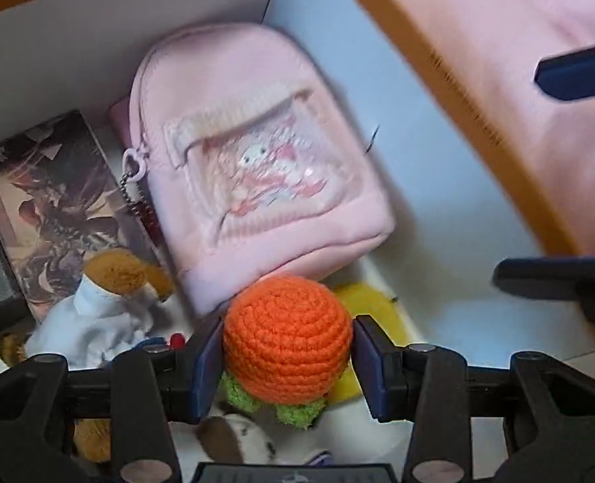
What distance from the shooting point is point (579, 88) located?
0.449ft

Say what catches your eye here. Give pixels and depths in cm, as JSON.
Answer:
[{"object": "picture-printed card box", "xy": [52, 211], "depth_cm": 18.4}, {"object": "cartoon pocket", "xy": [266, 158], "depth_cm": 18.5}]

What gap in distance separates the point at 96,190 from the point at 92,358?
80mm

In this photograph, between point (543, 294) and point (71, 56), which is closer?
point (543, 294)

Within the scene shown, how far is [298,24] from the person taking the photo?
0.209 meters

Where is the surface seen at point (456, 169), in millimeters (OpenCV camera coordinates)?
(59, -26, 177)

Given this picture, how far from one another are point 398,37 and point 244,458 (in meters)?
0.154

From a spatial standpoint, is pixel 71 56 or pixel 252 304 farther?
pixel 71 56

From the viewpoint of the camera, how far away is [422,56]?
164 millimetres

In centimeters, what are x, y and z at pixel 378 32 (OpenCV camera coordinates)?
(3.1, -7.9, 17.5)

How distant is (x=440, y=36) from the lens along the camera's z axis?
223 mm

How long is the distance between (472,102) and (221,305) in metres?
0.111

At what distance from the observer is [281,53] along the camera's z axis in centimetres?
20.1

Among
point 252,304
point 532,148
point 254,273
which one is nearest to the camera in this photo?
point 252,304

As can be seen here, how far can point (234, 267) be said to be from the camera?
169mm

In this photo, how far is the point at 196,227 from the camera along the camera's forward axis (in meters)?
0.173

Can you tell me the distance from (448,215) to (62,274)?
0.153m

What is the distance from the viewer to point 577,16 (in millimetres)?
258
